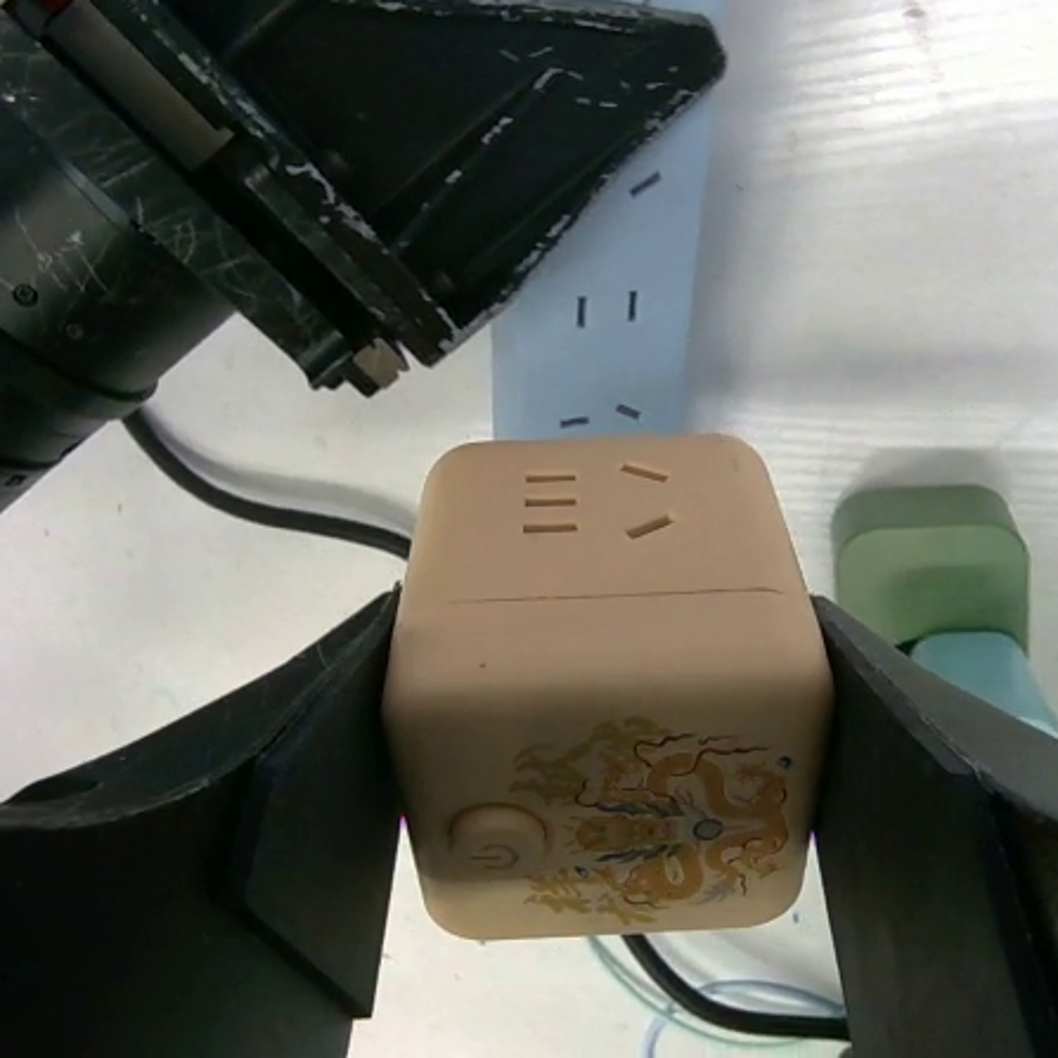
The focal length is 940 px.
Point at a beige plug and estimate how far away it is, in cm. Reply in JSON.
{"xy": [607, 697], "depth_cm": 11.1}
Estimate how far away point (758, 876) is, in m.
0.129
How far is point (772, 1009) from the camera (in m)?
0.328
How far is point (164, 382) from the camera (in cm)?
32.2
